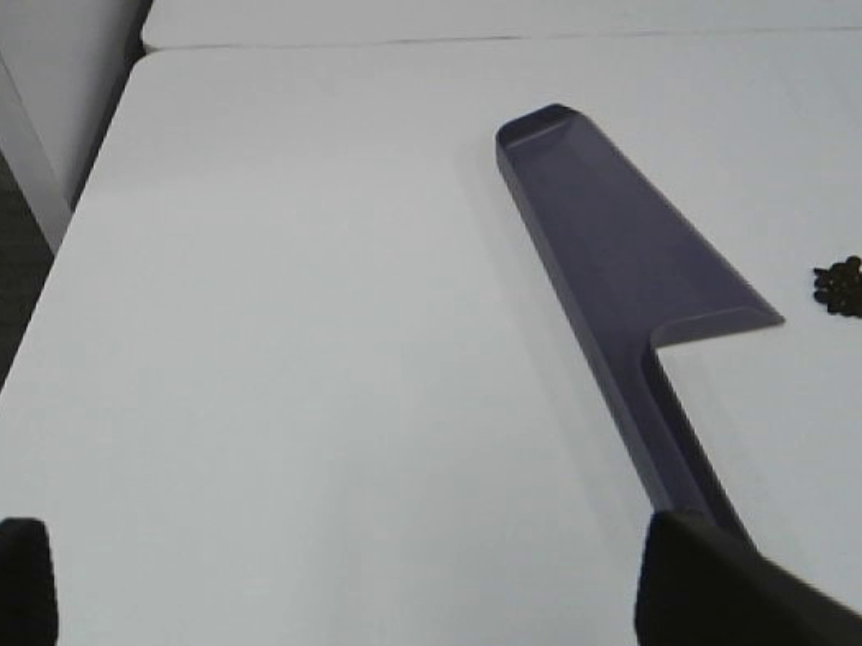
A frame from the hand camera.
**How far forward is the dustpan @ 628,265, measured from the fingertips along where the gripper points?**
362 mm.

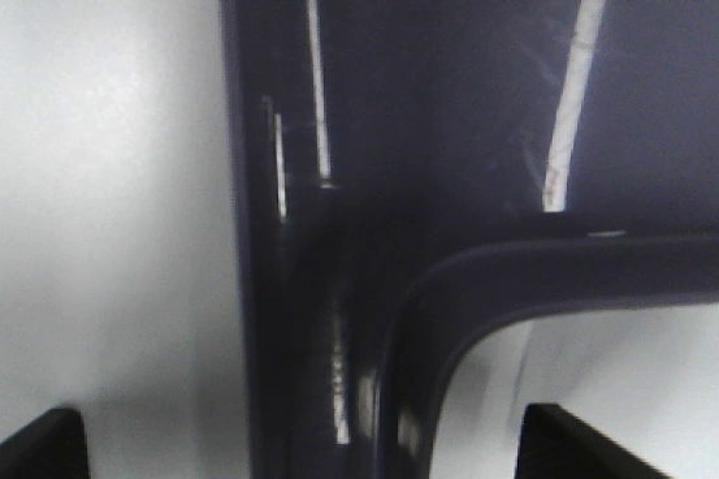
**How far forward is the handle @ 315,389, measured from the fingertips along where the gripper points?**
6 mm.

